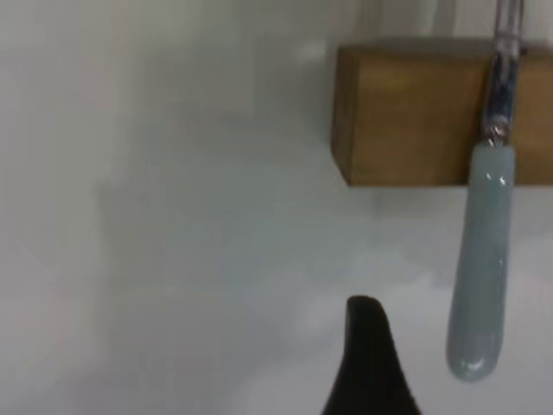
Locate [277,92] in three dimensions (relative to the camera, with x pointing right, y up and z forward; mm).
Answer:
(-1, 36, 158)

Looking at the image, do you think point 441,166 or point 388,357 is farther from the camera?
point 441,166

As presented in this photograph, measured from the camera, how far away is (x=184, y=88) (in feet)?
0.51

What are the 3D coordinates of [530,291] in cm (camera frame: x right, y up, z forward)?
(8.8, -2.8, 19.0)

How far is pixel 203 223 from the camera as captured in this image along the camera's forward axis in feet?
0.56

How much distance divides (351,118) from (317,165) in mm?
38

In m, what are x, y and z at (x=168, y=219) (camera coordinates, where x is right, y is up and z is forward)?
(-0.037, -0.002, 0.171)

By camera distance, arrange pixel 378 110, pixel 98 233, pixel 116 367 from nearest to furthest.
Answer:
pixel 378 110
pixel 98 233
pixel 116 367

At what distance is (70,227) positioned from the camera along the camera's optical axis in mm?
170

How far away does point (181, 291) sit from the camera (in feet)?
0.60

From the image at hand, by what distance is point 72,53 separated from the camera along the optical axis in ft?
0.49

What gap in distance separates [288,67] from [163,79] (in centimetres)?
3.6

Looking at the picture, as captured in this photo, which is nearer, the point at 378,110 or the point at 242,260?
the point at 378,110

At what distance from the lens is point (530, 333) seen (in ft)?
0.65

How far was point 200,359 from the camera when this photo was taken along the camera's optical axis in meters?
0.19

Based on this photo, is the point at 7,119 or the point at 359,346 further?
the point at 7,119

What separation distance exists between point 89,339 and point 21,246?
0.04 m

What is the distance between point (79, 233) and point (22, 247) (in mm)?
19

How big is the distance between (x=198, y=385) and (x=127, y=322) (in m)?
0.04

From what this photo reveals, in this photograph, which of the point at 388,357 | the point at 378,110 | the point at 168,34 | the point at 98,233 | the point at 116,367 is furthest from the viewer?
the point at 116,367

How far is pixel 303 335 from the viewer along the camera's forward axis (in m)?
0.19

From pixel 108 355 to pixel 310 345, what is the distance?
0.237 feet

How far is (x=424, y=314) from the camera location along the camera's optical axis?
0.626 feet
